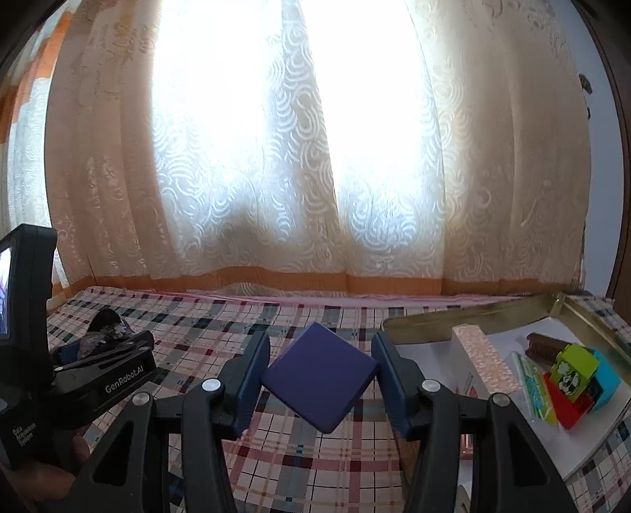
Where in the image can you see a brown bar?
[543, 346]

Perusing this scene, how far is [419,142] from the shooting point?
0.260 metres

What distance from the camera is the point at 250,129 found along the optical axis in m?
0.310

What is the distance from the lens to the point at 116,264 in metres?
0.408

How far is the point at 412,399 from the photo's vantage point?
0.216 feet

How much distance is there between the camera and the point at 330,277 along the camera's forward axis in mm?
359

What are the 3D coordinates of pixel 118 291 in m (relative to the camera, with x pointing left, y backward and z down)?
(0.422, -0.405, 0.067)

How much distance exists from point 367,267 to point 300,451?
25.5 centimetres

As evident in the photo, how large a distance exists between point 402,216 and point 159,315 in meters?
0.383

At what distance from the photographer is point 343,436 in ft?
0.501

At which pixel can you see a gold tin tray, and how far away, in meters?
(438, 318), 0.220 meters

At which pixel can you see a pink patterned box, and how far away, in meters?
(487,357), 0.132 meters

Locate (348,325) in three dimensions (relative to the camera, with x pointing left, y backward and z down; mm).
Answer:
(-40, -294, 84)

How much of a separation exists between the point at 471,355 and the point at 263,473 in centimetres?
16.9

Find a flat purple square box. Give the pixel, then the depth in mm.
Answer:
[320,378], 90 mm

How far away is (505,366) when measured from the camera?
0.119 metres

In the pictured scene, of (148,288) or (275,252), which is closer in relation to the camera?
(275,252)

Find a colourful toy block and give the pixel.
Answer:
(576, 378)

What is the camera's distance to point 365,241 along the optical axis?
33.0 centimetres

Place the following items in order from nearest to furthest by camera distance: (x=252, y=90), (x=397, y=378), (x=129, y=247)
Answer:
(x=397, y=378) < (x=252, y=90) < (x=129, y=247)

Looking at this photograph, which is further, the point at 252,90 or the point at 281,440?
the point at 252,90

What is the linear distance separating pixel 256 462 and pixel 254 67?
426 mm
